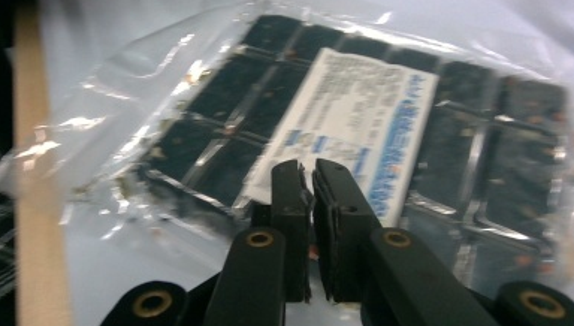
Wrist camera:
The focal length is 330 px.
**Question:** Locate the white printed label with one point. If something is missing from the image, reply "NOT_FOUND".
**Answer:** (352, 132)

**Question:** Which object, pixel (549, 27) or pixel (298, 183), has more distance to the camera?
**Answer:** Pixel (549, 27).

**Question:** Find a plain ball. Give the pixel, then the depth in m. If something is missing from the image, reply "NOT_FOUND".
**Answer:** NOT_FOUND

